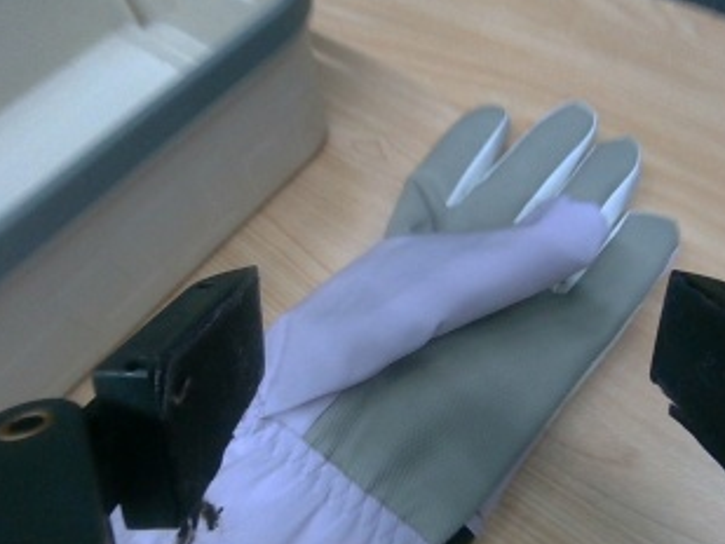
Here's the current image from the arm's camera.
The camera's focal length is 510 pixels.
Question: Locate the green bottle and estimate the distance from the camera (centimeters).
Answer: I don't see the green bottle anywhere in the frame.

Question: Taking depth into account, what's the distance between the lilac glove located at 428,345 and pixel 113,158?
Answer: 12.1 cm

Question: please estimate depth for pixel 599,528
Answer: 17.0 cm

